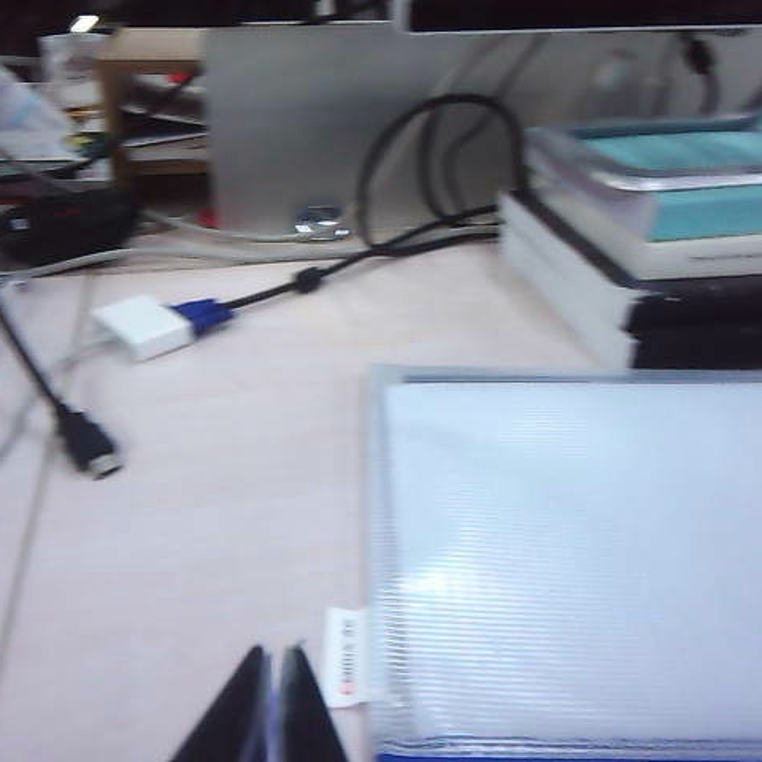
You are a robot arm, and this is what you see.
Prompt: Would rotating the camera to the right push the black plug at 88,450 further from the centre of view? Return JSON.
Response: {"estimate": "yes"}

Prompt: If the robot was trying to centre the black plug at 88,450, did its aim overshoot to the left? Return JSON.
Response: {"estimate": "no"}

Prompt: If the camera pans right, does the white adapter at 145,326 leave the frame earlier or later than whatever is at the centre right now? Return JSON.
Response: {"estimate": "earlier"}

